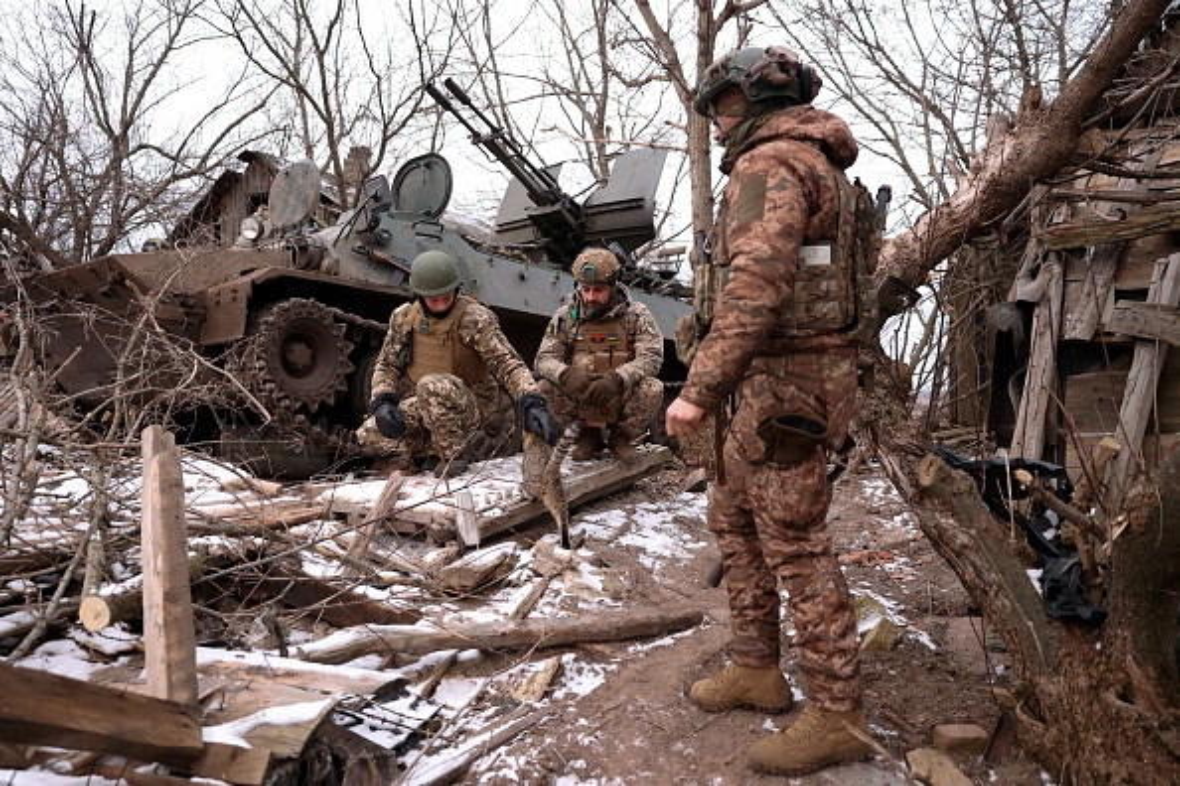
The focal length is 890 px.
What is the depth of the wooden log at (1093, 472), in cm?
241.6
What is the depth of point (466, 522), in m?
4.486
